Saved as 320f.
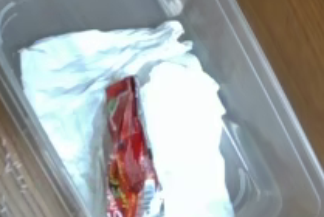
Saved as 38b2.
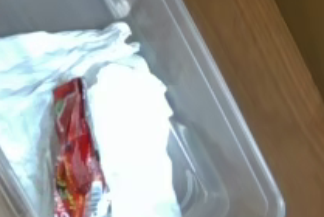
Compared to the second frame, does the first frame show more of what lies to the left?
yes

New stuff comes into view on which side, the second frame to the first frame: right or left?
left

